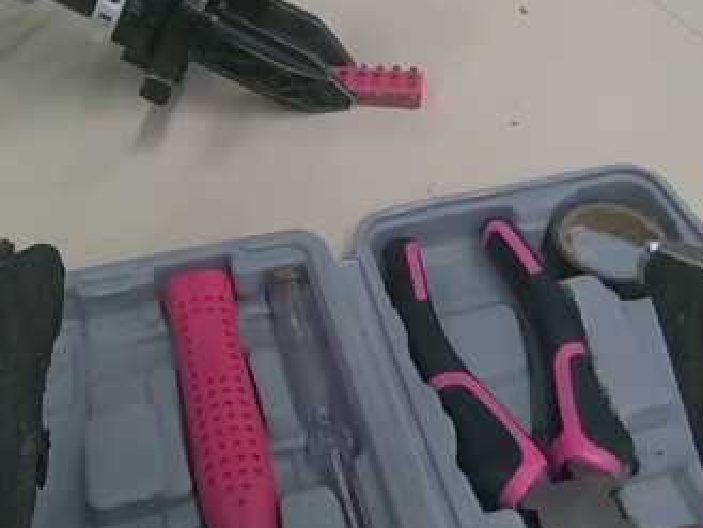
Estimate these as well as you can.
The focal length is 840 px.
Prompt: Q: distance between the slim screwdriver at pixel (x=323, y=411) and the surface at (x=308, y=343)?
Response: My estimate is 2.5 centimetres.

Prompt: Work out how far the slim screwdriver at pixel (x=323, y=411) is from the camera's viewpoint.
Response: Looks like 25.8 centimetres.

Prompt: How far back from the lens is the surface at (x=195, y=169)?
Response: The surface at (x=195, y=169) sits about 35.2 centimetres away.

